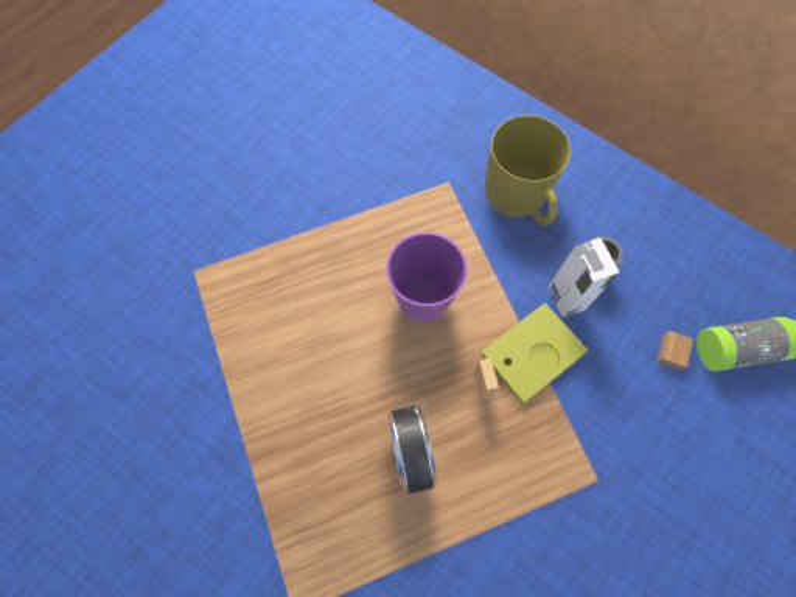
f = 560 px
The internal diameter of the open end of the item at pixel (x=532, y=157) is 0.090 meters.
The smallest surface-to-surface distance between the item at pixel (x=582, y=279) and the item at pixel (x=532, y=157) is 0.061 meters.
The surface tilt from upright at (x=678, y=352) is 90 degrees.
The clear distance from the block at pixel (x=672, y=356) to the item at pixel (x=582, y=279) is 0.095 meters.
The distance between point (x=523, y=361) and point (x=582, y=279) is 0.118 meters.
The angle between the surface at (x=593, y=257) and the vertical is 89 degrees.
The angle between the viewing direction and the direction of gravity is 21 degrees.
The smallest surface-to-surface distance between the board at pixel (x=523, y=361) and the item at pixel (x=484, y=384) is 0.009 meters.
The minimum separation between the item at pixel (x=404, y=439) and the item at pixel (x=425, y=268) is 0.100 meters.
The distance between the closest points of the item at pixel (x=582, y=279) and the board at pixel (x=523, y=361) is 0.009 meters.
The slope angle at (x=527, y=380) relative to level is 1 degree.
